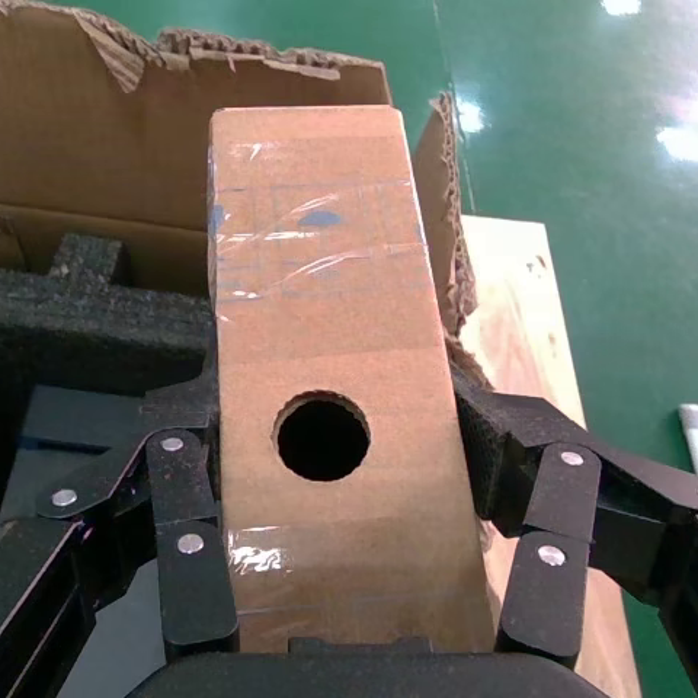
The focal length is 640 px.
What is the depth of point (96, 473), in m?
0.109
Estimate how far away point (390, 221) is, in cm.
14.7
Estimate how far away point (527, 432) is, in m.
0.118
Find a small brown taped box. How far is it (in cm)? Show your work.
Location: (320, 290)
Edge pixels: (220, 398), (448, 367)
Span in pixels = sqrt((448 - 220)^2 + (398 - 367)^2) = 230 px
Actual span: about 4.8 cm
Distance from the camera = focal length * actual span / span in pixels = 640 * 4.8 / 230 = 13.4 cm
